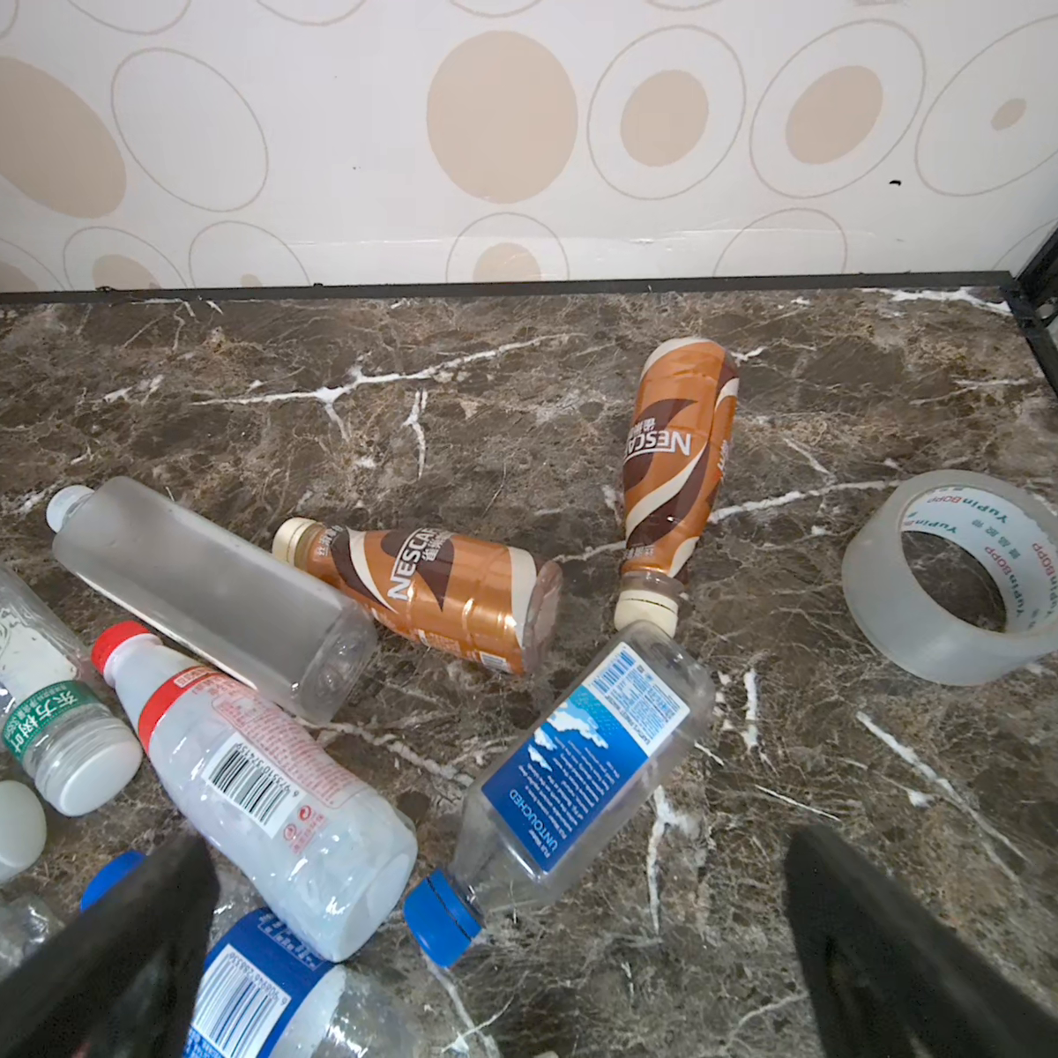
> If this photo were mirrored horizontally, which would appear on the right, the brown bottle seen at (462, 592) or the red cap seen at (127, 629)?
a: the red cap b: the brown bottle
a
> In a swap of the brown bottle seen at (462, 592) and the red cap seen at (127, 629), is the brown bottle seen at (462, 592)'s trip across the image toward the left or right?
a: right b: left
b
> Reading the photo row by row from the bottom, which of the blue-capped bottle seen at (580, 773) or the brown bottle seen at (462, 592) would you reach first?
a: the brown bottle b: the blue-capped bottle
b
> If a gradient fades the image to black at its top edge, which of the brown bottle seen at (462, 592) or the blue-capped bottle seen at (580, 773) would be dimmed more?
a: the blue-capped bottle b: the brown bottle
b
